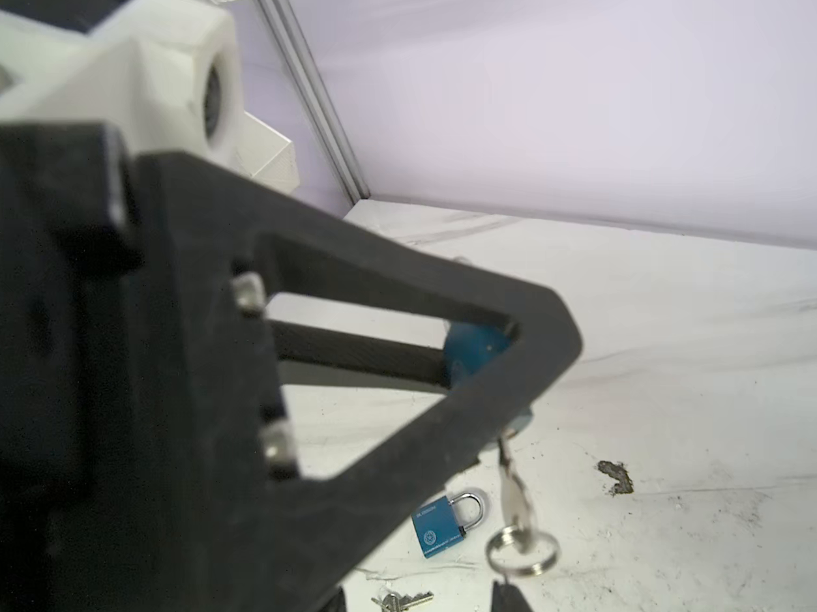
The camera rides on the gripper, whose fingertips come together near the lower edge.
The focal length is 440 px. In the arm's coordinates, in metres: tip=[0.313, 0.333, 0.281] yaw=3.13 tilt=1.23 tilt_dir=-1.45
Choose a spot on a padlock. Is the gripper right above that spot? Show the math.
Padlock: pixel (472, 348)
Going straight down, the gripper lands at: (409, 608)
Error right in the picture: about 0.026 m
Error up in the picture: about 0.038 m
Picture right, in the arm's axes = (cos(yaw), sin(yaw)) = (cos(3.13), sin(3.13)) = (-1.000, 0.012)
Picture up, in the arm's axes = (-sin(yaw), cos(yaw)) = (-0.012, -1.000)
Move = error right * picture right + error up * picture up = 0.026 * (-1.000, 0.012) + 0.038 * (-0.012, -1.000) = (-0.026, -0.038) m
Goal = tip + move = (0.313, 0.333) + (-0.026, -0.038) = (0.287, 0.295) m
Distance to move = sqrt((-0.026)^2 + (-0.038)^2) = 0.046 m
Lined up (within 0.02 m)? 0.046 >= 0.02, so no
